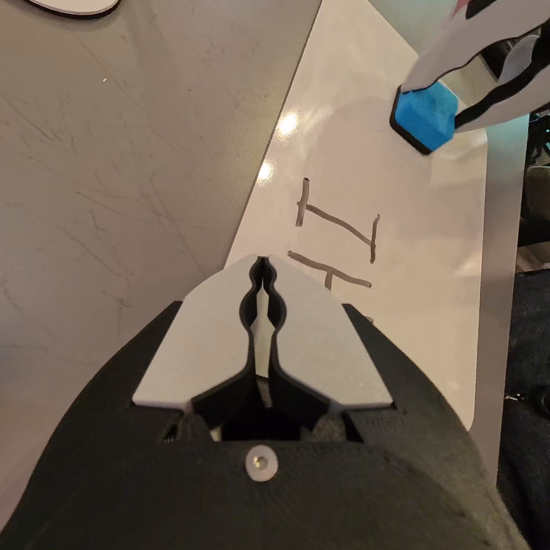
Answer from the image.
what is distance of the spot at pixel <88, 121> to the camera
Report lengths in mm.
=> 118 millimetres
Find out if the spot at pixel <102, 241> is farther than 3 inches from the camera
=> yes
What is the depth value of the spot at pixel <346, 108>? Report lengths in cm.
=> 20.6 centimetres
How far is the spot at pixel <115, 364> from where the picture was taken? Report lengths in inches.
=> 2.7 inches
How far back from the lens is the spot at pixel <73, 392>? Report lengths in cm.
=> 9.9 centimetres
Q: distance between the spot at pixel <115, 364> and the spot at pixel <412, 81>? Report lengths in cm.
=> 26.2 centimetres
